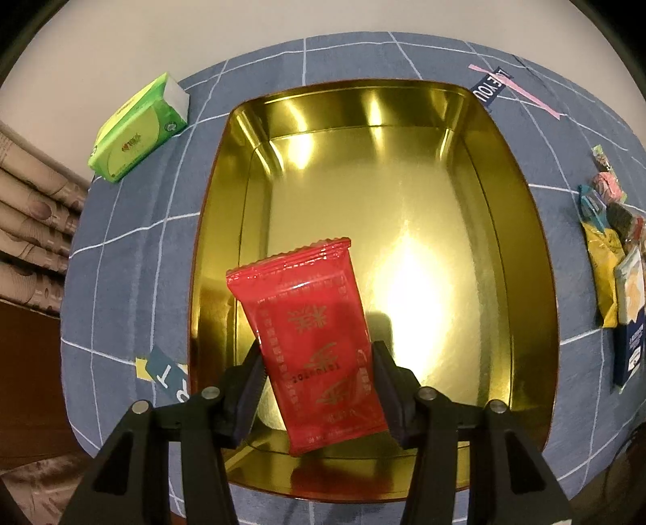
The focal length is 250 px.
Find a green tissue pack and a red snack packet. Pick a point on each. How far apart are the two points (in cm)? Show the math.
Green tissue pack: at (156, 114), depth ~ 18.1 cm
Red snack packet: at (301, 301), depth ~ 10.4 cm
Gap across the image ~ 25.4 cm
Depth gap = 18.1 - 10.4 = 7.7 cm
Distance = sqrt(gap across the image**2 + depth gap**2) = sqrt(25.4**2 + 7.7**2) = 26.5 cm
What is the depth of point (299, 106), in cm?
14.8
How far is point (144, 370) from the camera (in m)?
0.157
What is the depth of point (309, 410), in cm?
10.0
